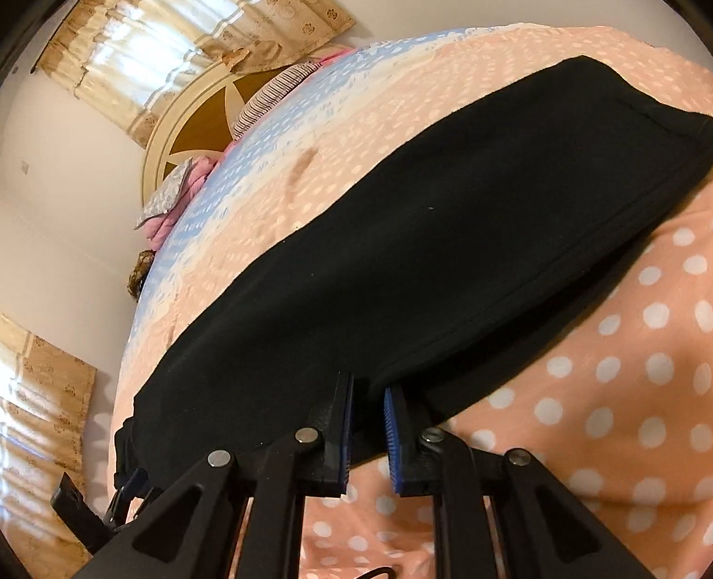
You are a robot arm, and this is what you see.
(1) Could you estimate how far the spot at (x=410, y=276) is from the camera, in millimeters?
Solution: About 121mm from the camera.
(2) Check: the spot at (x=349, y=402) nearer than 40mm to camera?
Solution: No
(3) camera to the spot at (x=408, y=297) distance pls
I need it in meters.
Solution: Its depth is about 0.121m.
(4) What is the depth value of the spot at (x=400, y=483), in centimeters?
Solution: Roughly 6.0cm.
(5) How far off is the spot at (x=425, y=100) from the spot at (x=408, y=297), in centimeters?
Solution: Close to 21.9cm.
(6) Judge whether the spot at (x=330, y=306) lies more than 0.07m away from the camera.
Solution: Yes
